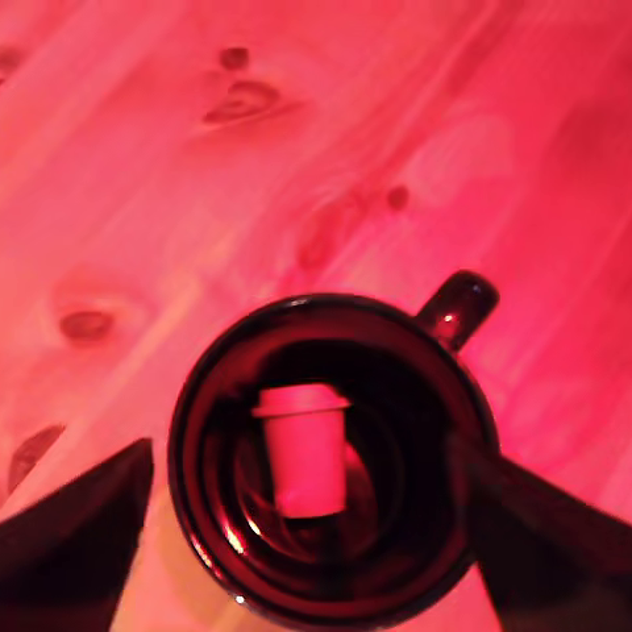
- need width of the cream-white coffee capsule
a: 5.4 cm b: 2.6 cm
- b
- What is the real-world size of the cream-white coffee capsule at its longest?
a: 1.8 cm b: 2.7 cm c: 4.1 cm
- c
